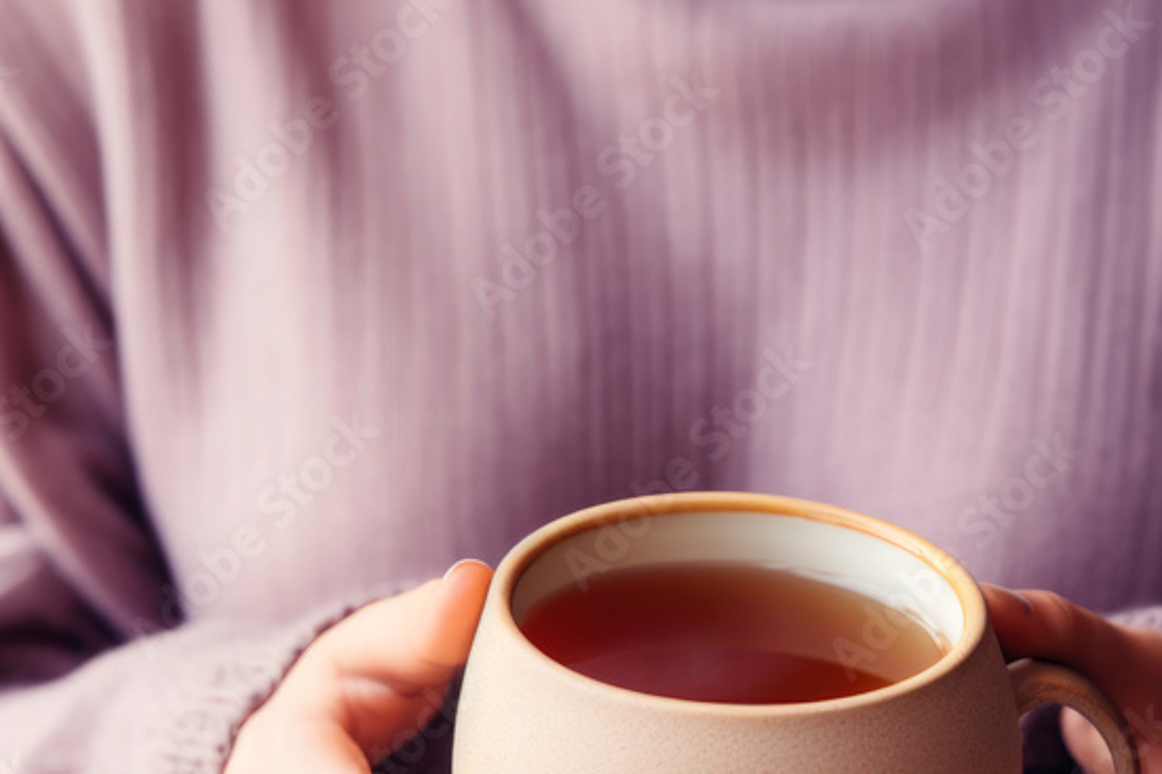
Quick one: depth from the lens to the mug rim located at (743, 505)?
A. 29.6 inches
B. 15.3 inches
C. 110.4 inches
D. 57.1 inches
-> B.
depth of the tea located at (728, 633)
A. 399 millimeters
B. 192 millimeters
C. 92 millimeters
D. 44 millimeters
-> A.
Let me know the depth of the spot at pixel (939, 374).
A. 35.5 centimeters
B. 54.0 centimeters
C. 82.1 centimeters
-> B.
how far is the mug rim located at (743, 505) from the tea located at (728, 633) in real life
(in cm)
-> 2.8 centimeters.
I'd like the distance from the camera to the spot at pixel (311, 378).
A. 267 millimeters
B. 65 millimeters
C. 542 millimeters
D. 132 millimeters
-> C.
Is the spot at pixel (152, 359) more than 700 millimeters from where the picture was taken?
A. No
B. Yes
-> A.
